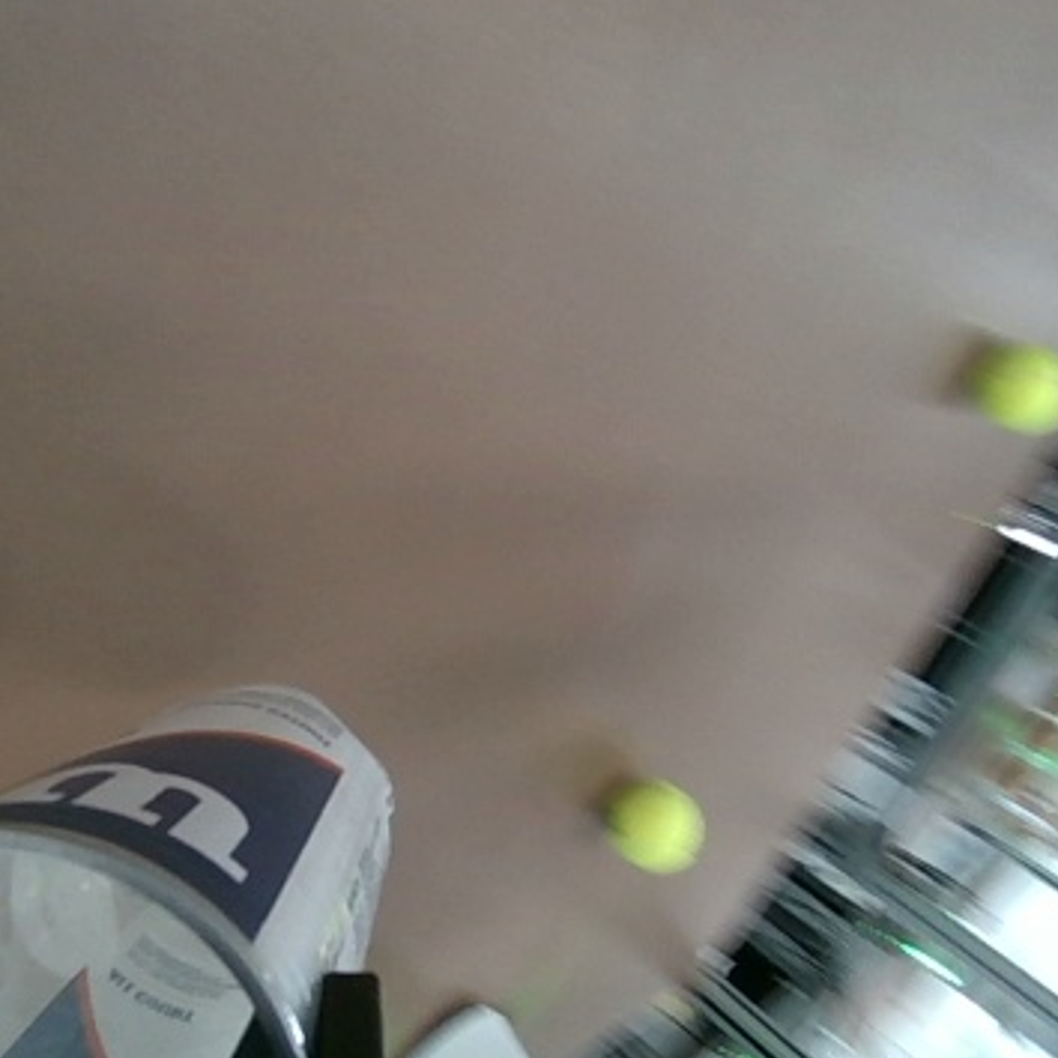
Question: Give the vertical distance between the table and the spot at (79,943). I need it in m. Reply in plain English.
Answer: Relative to the table, the height of the spot at (79,943) is 0.178 m.

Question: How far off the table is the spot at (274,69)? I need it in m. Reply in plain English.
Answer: The spot at (274,69) is 0.000 m above the table.

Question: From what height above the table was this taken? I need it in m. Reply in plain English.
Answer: The lens's height over the table is 0.291 m.

